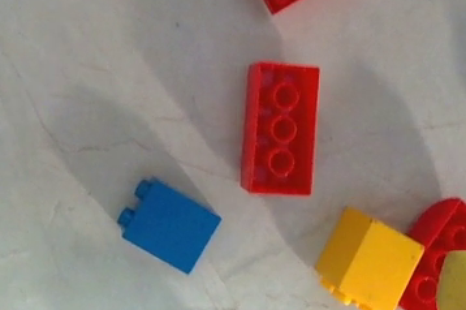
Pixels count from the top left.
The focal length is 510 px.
### Hey, how would you shift the blue brick @ (x=171, y=224) so it ends up where the yellow brick @ (x=369, y=261) is? Use the camera's left/right, up/down and forward/back. In cm, please. Use signs: + is right and down and forward.
(9.6, 1.8, 0.0)

### From the camera's view, to reach the red brick @ (x=281, y=126), which way must the yellow brick @ (x=369, y=261) travel horizontally?
left

### Do you think the yellow brick @ (x=369, y=261) is too wide for the gripper fingers if they open to 2 centimetres?
yep

